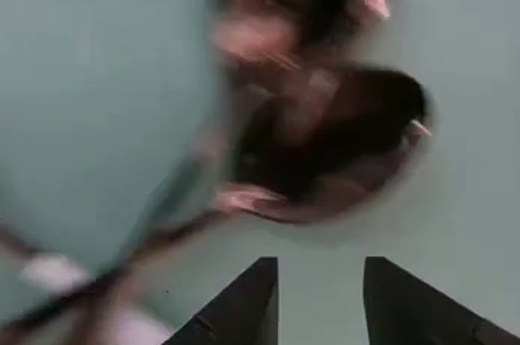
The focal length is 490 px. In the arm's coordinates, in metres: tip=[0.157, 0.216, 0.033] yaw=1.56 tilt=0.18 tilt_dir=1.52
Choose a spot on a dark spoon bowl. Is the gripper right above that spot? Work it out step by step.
Dark spoon bowl: at (325, 143)
Going straight down, the gripper lands at: (291, 203)
Offset right in the picture ≈ 0.012 m
Offset up in the picture ≈ 0.018 m
Picture right, in the arm's axes = (cos(yaw), sin(yaw)) = (cos(1.56), sin(1.56)) = (0.011, 1.000)
Picture up, in the arm's axes = (-sin(yaw), cos(yaw)) = (-1.000, 0.011)
Move = offset right × picture right + offset up × picture up = 0.012 × (0.011, 1.000) + 0.018 × (-1.000, 0.011) = (-0.018, 0.012) m
Target = tip + move = (0.157, 0.216) + (-0.018, 0.012) = (0.139, 0.228) m
Length of the move = √((-0.018)² + 0.012²) = 0.022 m
Lined up (within 0.02 m)? 0.022 ≥ 0.02, so no
